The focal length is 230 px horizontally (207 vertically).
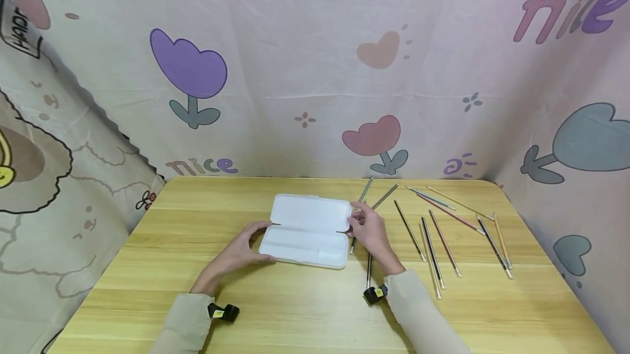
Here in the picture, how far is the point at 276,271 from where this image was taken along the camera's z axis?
503mm

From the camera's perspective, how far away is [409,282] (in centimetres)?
39.8

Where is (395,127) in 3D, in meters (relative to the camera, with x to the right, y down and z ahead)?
(0.187, -0.135, 0.570)

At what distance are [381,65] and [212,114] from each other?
1.282ft

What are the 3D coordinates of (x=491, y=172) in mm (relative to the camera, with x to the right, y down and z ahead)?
(514, -10, 686)

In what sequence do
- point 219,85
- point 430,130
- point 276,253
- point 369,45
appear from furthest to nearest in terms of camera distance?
point 430,130, point 276,253, point 219,85, point 369,45

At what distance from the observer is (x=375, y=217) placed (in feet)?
1.632

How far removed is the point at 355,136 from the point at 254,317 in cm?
49.5

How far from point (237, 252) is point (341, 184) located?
35.8 centimetres

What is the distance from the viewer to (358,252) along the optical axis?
20.98 inches

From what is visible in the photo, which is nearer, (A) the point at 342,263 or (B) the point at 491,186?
(A) the point at 342,263

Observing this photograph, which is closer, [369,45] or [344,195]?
[369,45]

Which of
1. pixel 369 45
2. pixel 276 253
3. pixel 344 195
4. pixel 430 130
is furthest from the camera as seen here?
pixel 344 195

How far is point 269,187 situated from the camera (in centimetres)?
68.4

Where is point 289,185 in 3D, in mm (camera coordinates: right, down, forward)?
(-95, 32, 692)

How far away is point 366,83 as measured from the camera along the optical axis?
1.578ft

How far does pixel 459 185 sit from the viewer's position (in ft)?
2.234

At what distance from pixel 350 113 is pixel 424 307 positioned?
447 mm

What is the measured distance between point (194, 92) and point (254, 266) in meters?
0.443

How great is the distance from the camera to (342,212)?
1.892ft

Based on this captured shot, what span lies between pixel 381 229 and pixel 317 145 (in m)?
0.287

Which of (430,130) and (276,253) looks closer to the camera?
(276,253)

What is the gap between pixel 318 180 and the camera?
2.317ft
